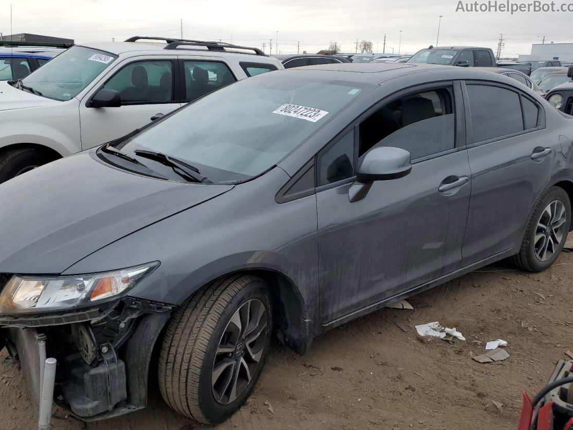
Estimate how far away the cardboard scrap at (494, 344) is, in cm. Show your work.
Endpoints: (484, 348), (507, 342)
Actual span ≈ 15.4 cm
Span in the image = √((507 - 484)² + (348 - 342)²) = 24 px
Focal length ≈ 560 px
Depth = focal length × actual span / span in the image = 560 × 15.4 / 24 = 359.3 cm
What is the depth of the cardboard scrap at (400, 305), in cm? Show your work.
Endpoints: (387, 307), (413, 308)
Actual span ≈ 19.5 cm
Span in the image = √((413 - 387)² + (308 - 307)²) = 26 px
Depth = focal length × actual span / span in the image = 560 × 19.5 / 26 = 420.0 cm
